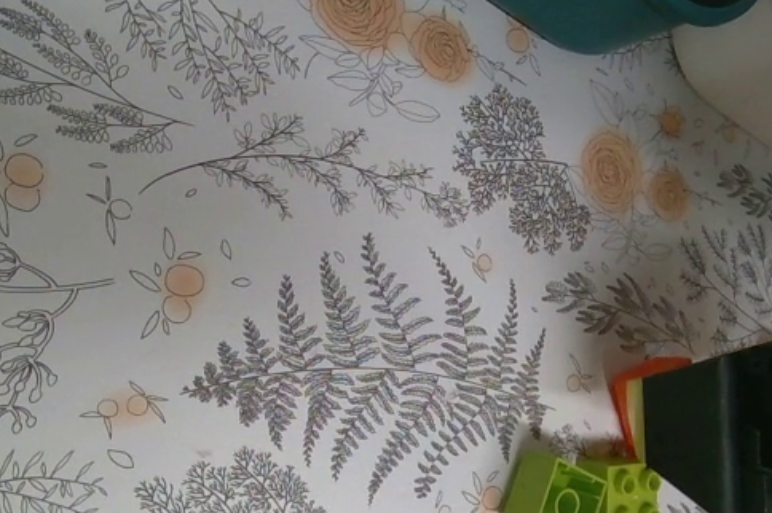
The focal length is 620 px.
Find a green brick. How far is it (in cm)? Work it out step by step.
Position in the image: (552, 489)
Edges: (513, 484), (600, 509)
Span in the image = √((600 − 513)² + (509 − 484)²) = 91 px
Real span ≈ 3.8 cm
Depth = focal length × real span ÷ span in the image = 620 × 3.8 ÷ 91 = 25.9 cm
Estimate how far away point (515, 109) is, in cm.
27.3
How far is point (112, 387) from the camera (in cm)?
19.7
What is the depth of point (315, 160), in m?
0.23
